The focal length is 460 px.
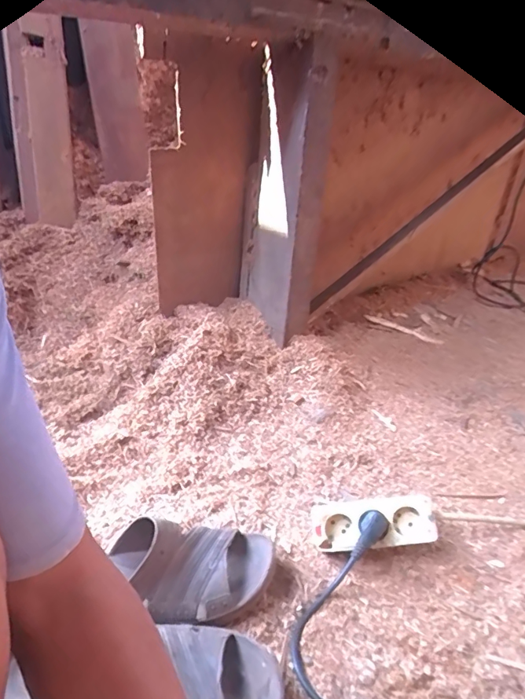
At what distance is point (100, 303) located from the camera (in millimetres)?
1064

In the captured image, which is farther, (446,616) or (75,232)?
(75,232)

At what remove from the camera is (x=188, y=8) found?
25.69 inches

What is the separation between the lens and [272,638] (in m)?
0.514

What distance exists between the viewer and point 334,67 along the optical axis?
80.8 centimetres

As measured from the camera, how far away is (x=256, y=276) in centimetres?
99.0

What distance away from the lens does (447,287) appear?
1.341m

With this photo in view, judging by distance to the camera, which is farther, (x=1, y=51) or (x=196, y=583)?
(x=1, y=51)

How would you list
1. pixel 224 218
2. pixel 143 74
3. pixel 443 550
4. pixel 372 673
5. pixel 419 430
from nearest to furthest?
pixel 372 673 → pixel 443 550 → pixel 419 430 → pixel 224 218 → pixel 143 74

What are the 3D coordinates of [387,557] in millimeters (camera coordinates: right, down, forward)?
(166, 277, 612)

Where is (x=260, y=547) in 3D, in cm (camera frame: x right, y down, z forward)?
(-0.3, 25.4, 59.0)

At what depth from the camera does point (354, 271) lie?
1.178 meters

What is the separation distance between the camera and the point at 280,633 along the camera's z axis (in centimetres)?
51.9

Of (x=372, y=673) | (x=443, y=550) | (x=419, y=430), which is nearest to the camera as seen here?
(x=372, y=673)

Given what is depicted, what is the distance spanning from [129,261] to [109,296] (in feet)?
0.369

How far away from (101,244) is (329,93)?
65.8 centimetres

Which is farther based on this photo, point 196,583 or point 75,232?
point 75,232

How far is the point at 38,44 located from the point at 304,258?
2.781ft

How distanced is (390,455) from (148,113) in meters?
1.088

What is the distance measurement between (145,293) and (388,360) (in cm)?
56.2

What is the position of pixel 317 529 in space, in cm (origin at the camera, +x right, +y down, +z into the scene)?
(7.2, 23.6, 60.2)

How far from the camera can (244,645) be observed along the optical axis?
48.8cm

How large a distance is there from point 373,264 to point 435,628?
76.6 cm
